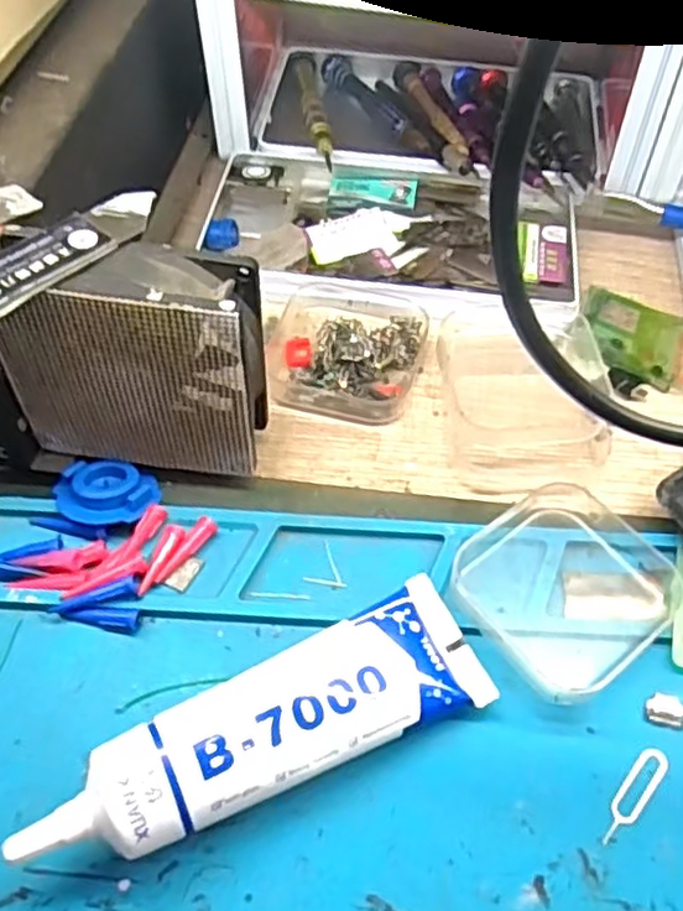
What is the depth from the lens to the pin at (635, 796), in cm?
23.3
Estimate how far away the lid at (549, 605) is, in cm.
26.5
